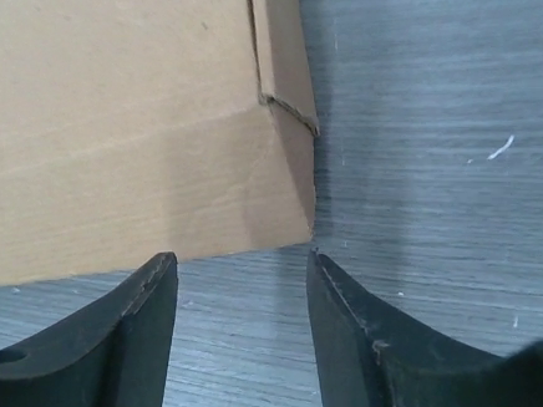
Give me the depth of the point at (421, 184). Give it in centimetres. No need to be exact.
around 21 cm
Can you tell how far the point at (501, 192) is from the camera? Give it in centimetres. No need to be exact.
around 20 cm
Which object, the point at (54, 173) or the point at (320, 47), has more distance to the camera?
the point at (320, 47)
